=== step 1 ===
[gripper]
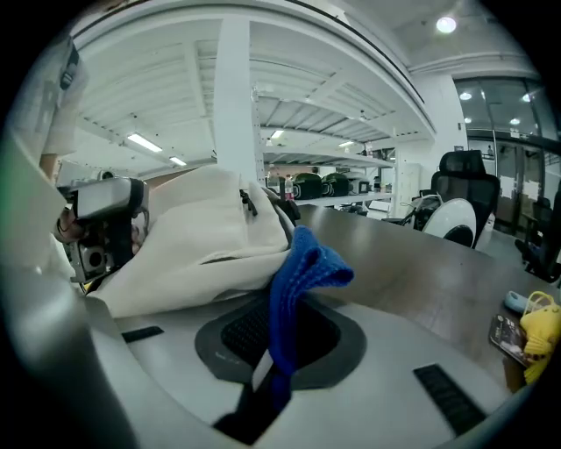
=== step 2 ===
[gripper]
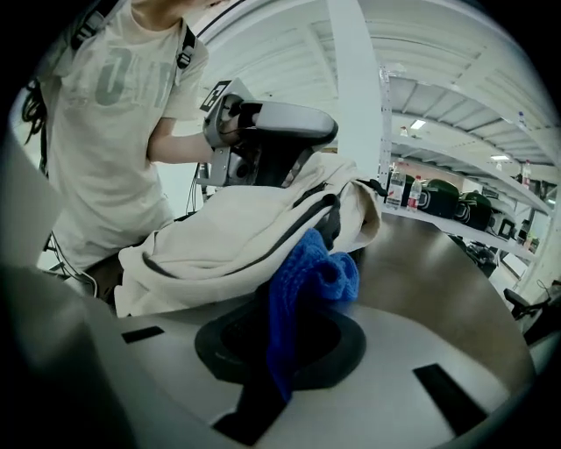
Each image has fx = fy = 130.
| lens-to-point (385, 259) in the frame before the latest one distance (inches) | 8 |
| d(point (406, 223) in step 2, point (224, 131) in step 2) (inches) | 22 |
